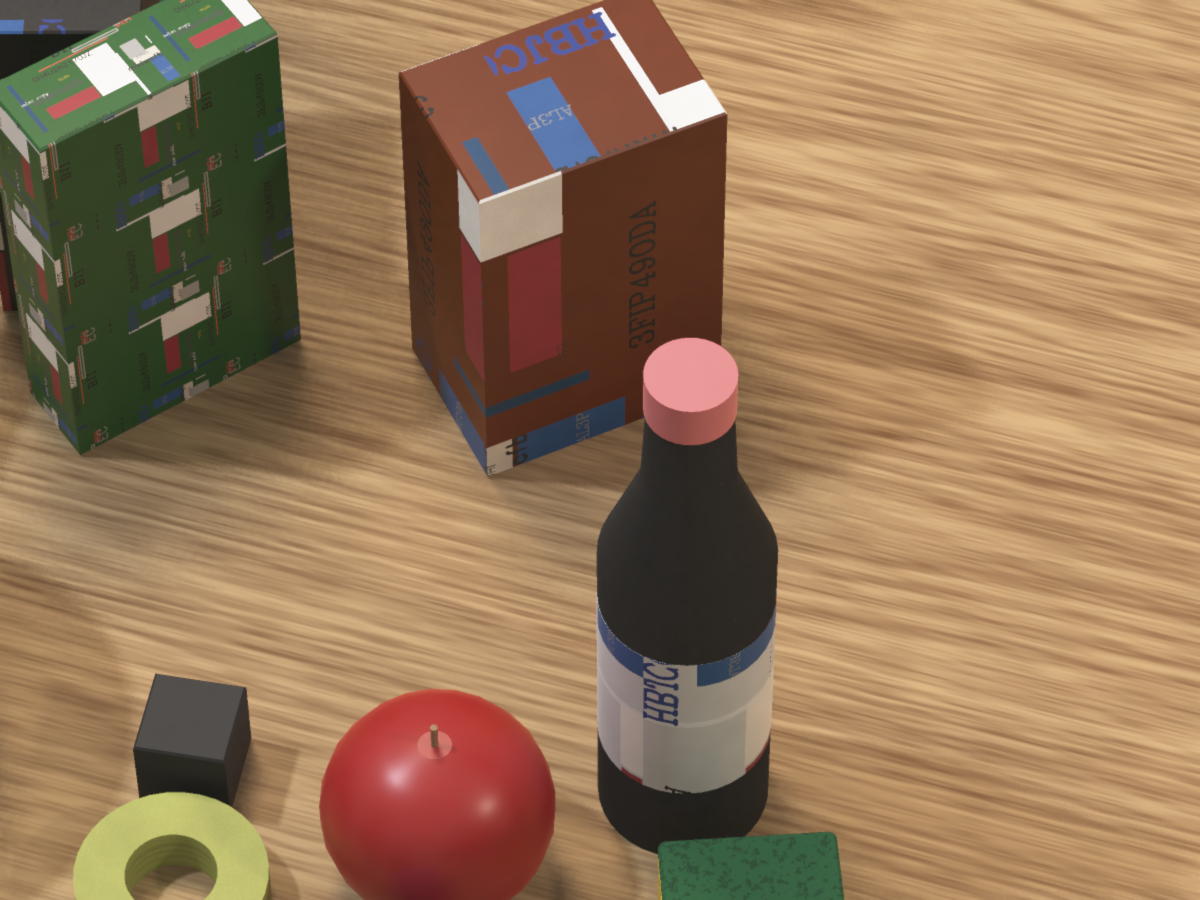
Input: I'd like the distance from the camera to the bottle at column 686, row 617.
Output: approx. 1.66 metres
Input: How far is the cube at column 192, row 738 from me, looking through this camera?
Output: approx. 1.77 metres
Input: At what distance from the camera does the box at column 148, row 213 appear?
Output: approx. 1.81 metres
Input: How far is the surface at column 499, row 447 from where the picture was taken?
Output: approx. 1.87 metres
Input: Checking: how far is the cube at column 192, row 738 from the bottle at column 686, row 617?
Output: approx. 0.20 metres
